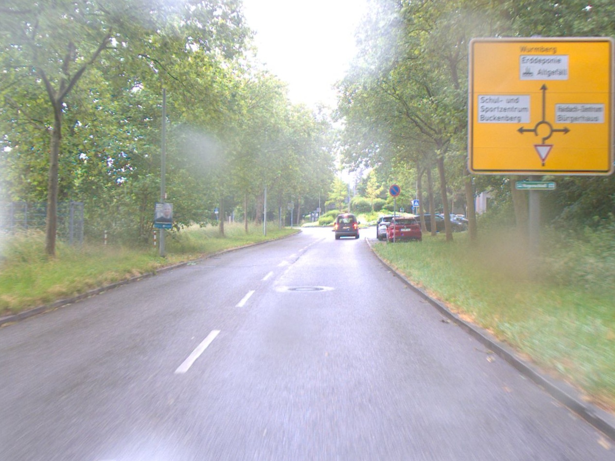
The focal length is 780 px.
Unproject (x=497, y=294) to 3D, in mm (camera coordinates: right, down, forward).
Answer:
(3102, 989, 12726)

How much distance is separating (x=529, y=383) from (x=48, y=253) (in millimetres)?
18385

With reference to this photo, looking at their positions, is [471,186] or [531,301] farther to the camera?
[471,186]

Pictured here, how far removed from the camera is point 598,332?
878 centimetres

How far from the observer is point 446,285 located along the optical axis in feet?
49.6

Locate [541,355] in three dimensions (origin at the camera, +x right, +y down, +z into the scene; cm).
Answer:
(234, 120, 780)

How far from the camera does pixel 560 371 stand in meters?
7.25

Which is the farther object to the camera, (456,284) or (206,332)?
(456,284)

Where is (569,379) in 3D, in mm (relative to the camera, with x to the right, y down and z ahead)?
(2369, 1284, 7040)

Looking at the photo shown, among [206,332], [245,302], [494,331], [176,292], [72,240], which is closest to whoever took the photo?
[494,331]

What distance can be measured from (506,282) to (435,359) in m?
6.47

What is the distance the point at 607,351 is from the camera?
732 cm

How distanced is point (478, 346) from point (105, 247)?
829 inches

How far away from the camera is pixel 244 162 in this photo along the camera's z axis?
49.9 metres

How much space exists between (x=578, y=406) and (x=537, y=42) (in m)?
10.1

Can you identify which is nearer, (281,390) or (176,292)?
(281,390)

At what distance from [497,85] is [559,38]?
4.76 feet

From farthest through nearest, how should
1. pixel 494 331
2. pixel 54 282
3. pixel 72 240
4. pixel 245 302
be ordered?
pixel 72 240, pixel 54 282, pixel 245 302, pixel 494 331

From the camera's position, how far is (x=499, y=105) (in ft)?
49.2

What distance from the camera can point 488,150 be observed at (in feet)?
49.2

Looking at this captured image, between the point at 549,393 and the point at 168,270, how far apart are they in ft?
61.3

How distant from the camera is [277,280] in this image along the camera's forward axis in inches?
760

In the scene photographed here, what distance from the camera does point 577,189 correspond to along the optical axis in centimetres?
3205
